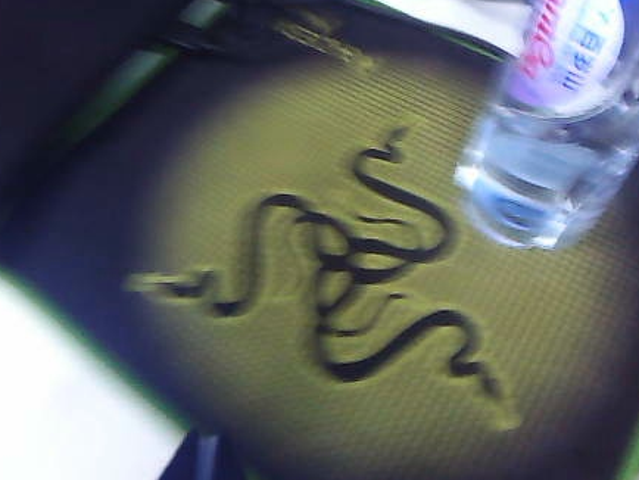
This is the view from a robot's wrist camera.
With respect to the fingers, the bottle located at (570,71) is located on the right.
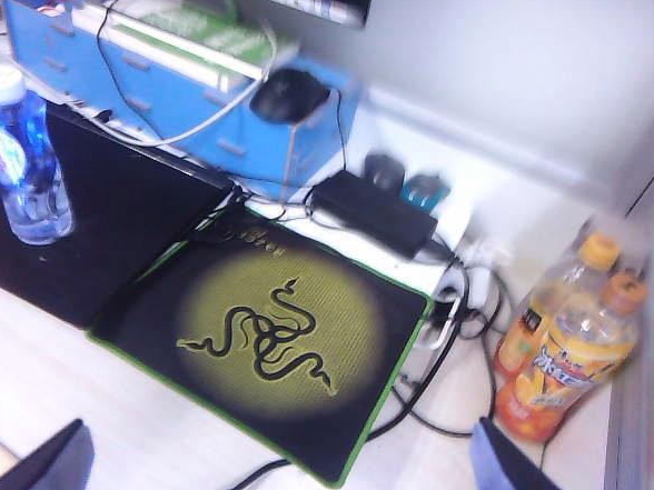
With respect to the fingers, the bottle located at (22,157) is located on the left.
